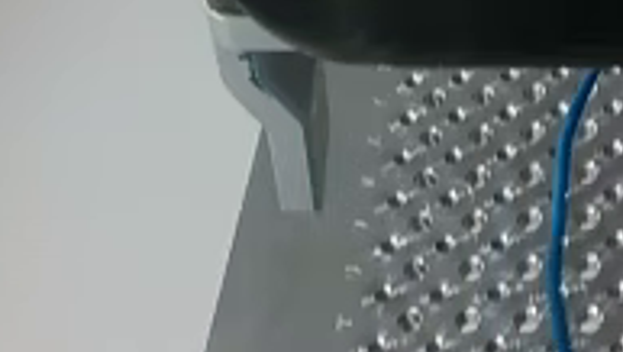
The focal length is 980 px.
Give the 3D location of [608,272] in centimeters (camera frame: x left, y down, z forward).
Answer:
(-10.0, 3.3, 32.5)

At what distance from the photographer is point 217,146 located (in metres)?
1.39

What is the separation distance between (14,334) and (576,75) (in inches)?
42.02

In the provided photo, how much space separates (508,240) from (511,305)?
0.089 ft

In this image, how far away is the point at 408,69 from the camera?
16.05 inches

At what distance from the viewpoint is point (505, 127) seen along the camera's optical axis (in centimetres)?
37.5

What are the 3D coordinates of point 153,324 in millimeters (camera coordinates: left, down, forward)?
(195, 184, 1266)

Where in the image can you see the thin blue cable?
(560,253)

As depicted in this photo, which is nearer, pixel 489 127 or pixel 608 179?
pixel 608 179

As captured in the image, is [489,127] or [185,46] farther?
[185,46]

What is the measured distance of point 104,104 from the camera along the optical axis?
4.902 ft

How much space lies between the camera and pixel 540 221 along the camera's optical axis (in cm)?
34.6

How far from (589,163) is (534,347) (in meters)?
0.08

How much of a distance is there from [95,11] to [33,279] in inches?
19.22

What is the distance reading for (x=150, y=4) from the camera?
5.239 feet

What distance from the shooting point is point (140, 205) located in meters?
1.37

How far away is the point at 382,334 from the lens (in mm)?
337
